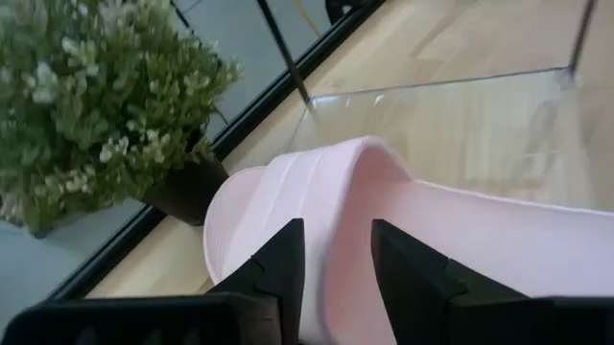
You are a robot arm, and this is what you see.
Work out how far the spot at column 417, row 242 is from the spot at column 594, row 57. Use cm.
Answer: About 29.5 cm.
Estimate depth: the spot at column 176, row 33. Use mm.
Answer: About 219 mm.
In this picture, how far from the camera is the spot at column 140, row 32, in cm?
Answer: About 19.8 cm.
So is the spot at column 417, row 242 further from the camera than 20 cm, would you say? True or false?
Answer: False.
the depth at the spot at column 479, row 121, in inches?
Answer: About 8.2 in.
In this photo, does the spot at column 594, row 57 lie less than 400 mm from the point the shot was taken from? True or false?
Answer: True.
